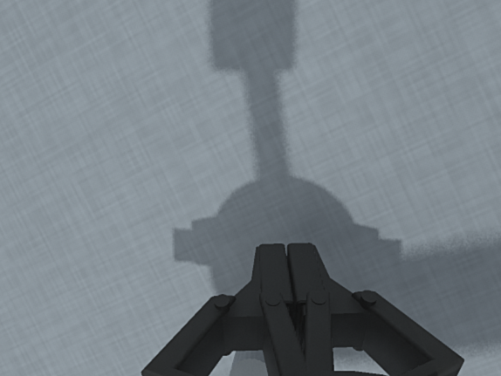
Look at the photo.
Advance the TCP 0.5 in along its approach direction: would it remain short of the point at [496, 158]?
Yes.
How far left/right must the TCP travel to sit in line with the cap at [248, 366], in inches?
Left 0.6 in.
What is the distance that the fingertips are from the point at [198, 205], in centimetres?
4.9 cm.
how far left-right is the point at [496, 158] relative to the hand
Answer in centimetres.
Right 8.9 cm.
